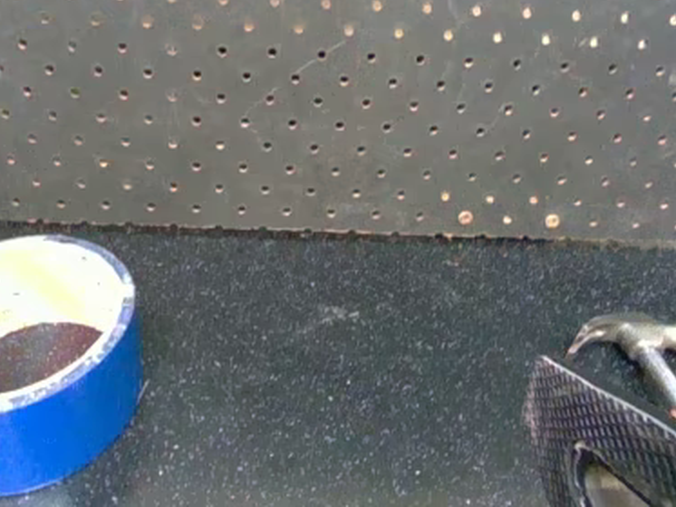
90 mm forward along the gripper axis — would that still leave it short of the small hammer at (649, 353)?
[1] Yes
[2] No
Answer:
1
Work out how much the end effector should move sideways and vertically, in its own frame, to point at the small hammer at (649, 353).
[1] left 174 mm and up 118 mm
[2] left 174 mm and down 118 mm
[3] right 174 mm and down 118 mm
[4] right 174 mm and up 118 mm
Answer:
3
